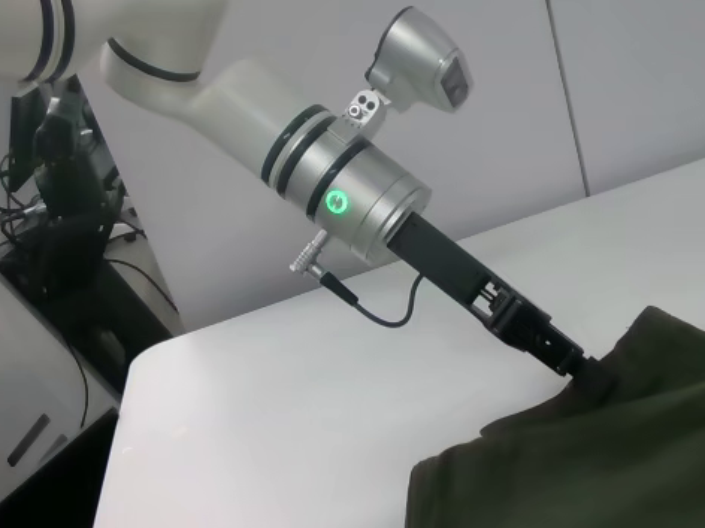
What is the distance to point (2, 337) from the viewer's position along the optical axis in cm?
155.5

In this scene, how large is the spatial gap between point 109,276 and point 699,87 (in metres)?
1.15

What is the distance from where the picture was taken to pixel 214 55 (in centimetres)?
74.0

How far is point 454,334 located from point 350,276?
0.20m

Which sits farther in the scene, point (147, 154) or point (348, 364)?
point (147, 154)

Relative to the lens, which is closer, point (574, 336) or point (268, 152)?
point (268, 152)

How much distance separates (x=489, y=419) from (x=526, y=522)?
101 mm

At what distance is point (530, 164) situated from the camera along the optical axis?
80.5 centimetres

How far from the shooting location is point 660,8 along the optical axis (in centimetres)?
76.5

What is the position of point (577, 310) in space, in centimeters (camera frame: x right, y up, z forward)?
(15.5, -3.3, 62.0)

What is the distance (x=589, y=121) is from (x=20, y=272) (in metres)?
1.09

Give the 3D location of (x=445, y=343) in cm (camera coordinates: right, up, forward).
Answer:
(6.6, -5.6, 63.6)

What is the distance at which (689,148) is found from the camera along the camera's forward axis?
81.5 cm

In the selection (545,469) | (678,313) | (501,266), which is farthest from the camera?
(501,266)

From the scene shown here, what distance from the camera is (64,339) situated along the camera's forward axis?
5.291 feet

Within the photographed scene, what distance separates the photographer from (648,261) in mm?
654

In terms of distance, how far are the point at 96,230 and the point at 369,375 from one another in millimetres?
986

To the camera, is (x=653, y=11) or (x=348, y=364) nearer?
(x=348, y=364)

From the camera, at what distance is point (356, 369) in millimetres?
642

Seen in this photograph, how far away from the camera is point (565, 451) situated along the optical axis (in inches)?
18.54

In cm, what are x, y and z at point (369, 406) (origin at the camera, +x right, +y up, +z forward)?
(1.1, -9.3, 59.1)

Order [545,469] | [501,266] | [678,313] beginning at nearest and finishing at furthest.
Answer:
[545,469]
[678,313]
[501,266]

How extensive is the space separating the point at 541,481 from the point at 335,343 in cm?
25.9
